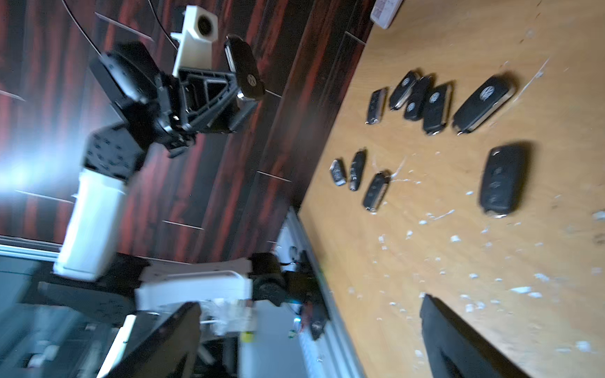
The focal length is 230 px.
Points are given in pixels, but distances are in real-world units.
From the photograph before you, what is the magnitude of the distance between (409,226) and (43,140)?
854mm

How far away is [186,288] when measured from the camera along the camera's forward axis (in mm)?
434

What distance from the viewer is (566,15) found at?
8.75 inches

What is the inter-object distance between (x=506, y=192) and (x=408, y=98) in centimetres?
22.7

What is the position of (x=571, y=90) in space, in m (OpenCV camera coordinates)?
(0.246, -0.085, 0.206)

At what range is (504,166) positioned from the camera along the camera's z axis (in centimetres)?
22.8

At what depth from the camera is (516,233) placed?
0.221 m

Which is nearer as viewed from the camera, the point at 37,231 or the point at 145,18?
the point at 145,18

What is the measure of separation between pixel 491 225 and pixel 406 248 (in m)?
0.111

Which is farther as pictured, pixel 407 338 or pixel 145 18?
pixel 145 18

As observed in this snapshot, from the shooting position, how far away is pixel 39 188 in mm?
625

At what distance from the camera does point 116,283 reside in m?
0.384

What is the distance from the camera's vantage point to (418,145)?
0.358m

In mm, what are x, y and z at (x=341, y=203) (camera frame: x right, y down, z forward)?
(87, 29, 519)

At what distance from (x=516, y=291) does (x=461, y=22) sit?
13.62 inches

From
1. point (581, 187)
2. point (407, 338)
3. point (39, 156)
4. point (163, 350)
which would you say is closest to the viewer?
point (163, 350)

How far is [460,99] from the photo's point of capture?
12.16 inches

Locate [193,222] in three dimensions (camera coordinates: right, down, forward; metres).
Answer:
(-0.347, 0.098, 0.755)

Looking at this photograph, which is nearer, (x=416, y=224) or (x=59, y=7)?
(x=416, y=224)

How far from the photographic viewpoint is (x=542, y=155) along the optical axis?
0.215 metres

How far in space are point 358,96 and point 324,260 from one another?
371mm

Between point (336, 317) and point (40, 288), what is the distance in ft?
1.490

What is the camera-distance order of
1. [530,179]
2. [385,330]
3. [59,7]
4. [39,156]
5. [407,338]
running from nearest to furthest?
[530,179] < [407,338] < [385,330] < [59,7] < [39,156]
